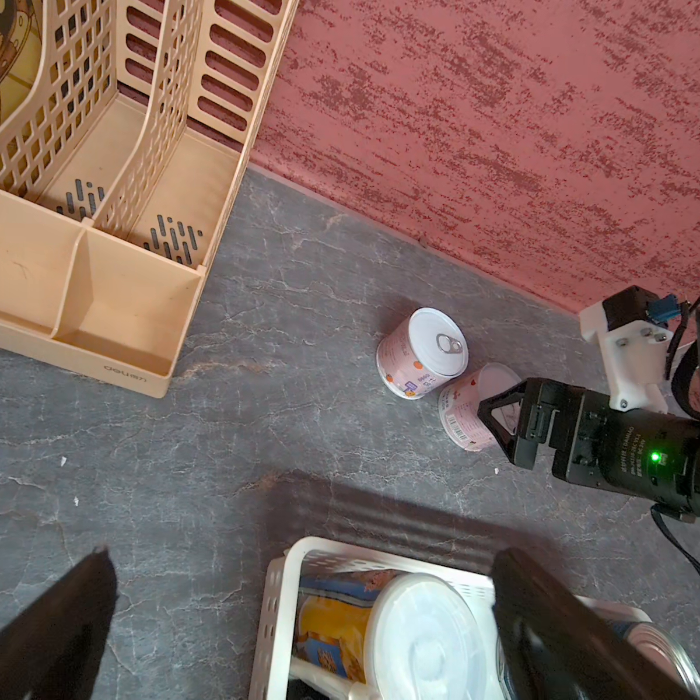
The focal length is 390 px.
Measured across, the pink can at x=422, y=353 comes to 97 millimeters.
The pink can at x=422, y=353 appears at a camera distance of 392 millimeters.
